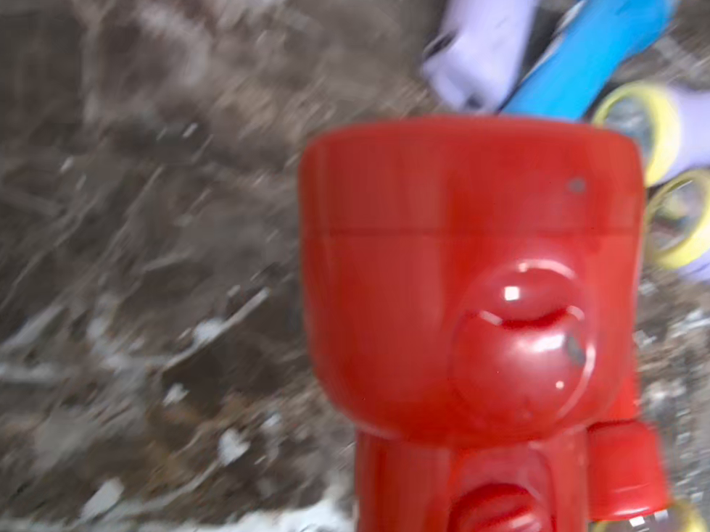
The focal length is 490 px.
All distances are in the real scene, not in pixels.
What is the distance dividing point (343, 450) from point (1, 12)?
0.592ft

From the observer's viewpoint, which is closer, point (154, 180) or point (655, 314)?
point (154, 180)

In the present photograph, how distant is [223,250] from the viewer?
0.195 metres

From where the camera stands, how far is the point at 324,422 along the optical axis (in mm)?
186

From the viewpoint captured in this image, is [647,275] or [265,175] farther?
[647,275]

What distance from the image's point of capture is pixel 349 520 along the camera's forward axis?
0.588 ft

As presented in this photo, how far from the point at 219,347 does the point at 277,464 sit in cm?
4.5

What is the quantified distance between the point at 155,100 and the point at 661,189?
0.228m

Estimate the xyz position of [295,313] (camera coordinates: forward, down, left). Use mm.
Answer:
(195, 18, 21)

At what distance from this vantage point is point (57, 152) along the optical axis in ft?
0.635

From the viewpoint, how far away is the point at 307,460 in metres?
0.182

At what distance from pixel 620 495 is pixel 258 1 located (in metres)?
0.233

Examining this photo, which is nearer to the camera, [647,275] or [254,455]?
[254,455]

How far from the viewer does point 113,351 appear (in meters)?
0.181

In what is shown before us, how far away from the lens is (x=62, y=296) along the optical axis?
18.2cm

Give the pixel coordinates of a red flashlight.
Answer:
(467, 342)

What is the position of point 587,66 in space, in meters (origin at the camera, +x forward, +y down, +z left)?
(0.208, -0.083, -0.103)

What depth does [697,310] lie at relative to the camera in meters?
0.234
